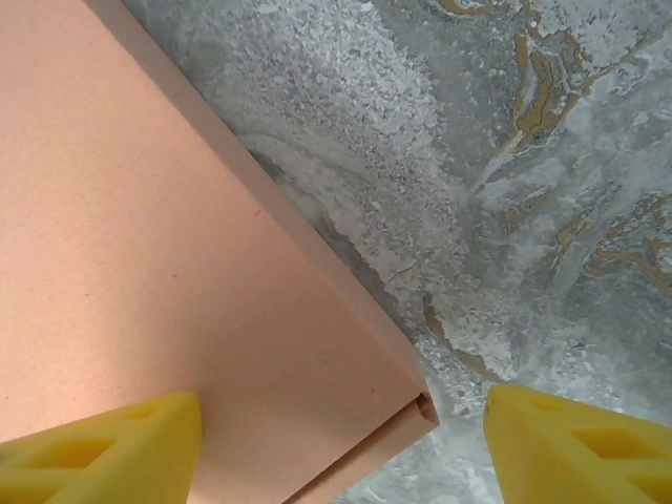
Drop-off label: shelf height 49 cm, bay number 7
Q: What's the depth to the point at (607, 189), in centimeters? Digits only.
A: 12.3
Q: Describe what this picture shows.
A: A plain brown cardboard box lies on a grey, marble-patterned surface with tan veins, with two yellow gripper fingers at the bottom edge of the view.
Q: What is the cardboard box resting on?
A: A grey marbled surface
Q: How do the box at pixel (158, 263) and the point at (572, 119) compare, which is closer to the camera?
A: box at pixel (158, 263)
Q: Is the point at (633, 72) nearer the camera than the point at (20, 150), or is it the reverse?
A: point at (20, 150)
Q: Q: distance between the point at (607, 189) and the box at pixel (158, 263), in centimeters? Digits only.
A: 12.7
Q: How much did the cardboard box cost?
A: Can't tell from the photo
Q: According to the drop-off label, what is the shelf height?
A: The shelf height is 49 cm.
